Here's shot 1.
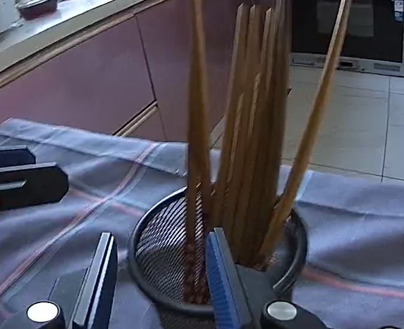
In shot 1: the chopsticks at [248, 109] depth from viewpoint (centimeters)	19.8
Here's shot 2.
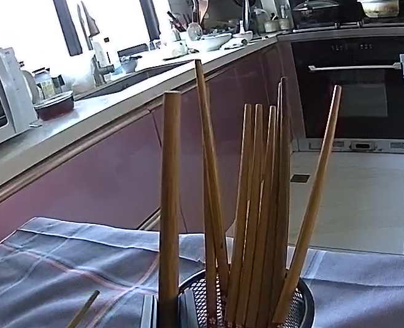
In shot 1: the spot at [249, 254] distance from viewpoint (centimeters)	19.5
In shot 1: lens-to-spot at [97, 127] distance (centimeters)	97.5
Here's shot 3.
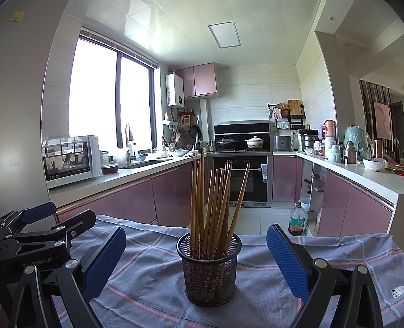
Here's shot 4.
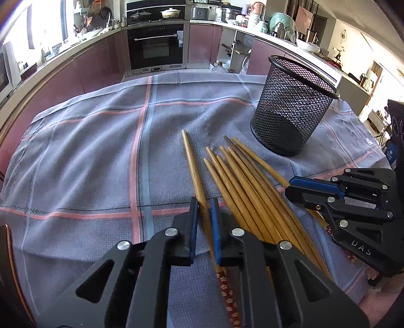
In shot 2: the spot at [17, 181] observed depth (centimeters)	74.5
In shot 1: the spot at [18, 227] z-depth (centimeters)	33.3
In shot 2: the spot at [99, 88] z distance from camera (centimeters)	156.5
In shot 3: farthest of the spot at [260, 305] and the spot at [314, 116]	spot at [314, 116]
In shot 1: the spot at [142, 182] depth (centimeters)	37.5
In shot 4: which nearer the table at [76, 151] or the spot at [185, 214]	spot at [185, 214]
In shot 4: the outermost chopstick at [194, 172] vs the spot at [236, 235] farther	outermost chopstick at [194, 172]
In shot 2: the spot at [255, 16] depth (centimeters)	237.8
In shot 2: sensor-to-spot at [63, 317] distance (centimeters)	34.7
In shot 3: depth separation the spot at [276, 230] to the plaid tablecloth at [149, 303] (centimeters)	8.9
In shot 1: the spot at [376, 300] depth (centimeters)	22.7
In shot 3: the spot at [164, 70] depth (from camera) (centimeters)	238.5
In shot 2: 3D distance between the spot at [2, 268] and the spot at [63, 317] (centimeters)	16.8
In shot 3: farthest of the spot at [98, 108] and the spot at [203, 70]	spot at [203, 70]
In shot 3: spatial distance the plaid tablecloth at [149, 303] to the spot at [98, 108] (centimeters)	174.2
